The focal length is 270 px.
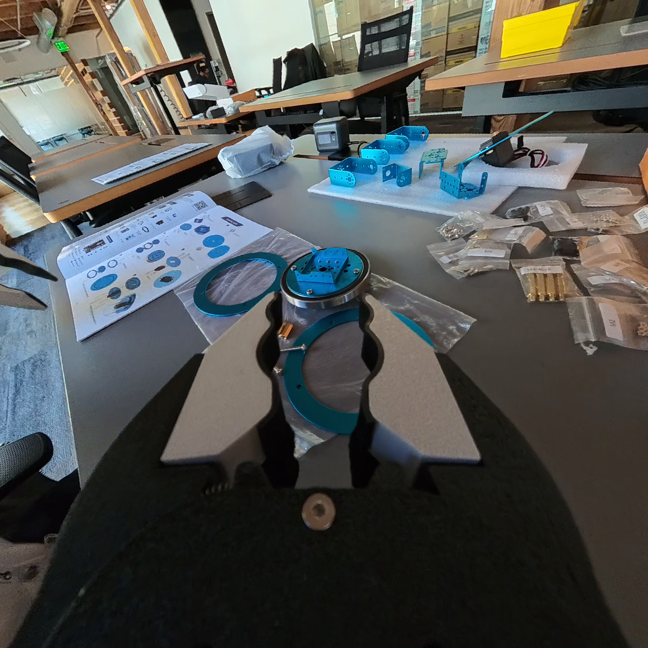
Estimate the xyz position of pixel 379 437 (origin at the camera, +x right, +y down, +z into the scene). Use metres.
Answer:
(0.014, 0.029, 0.070)

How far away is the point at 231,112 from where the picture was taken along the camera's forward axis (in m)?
2.371

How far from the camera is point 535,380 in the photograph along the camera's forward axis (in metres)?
0.177

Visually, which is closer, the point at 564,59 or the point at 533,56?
the point at 564,59

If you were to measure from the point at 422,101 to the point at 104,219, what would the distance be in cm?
436.0

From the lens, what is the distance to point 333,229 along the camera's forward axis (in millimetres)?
382

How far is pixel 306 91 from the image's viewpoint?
1.760 meters

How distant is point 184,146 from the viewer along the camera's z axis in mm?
1218

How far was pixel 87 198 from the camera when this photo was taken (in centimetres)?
87.8

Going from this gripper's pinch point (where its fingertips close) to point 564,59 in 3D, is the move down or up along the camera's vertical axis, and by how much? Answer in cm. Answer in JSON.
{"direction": "up", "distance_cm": 77.5}

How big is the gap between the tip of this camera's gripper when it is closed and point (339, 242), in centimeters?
22.3

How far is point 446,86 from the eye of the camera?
1.038 metres

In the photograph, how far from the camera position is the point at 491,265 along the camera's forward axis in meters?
0.245

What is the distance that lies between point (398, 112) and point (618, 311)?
2.248m

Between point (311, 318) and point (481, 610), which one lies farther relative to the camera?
point (311, 318)

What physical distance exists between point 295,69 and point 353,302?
3817mm

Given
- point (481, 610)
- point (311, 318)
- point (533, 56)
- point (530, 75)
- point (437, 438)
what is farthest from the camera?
point (533, 56)

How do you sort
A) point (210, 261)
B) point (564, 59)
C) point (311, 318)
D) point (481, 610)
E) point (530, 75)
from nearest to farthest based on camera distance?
point (481, 610) < point (311, 318) < point (210, 261) < point (564, 59) < point (530, 75)

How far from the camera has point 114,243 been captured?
19.26 inches

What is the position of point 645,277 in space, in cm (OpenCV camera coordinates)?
(24.7, -3.6, 20.9)

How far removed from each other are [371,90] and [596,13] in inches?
111.25

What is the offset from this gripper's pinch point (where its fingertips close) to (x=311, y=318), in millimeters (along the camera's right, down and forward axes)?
(-12, 10, 112)

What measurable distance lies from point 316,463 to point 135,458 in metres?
0.128

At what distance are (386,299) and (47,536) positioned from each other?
46.8 cm

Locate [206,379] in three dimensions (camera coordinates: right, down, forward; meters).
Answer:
(-0.036, 0.017, 0.083)

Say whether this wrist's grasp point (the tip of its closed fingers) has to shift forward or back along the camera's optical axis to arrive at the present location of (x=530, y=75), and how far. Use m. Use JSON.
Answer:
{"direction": "forward", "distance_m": 0.715}

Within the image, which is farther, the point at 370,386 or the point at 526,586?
the point at 370,386
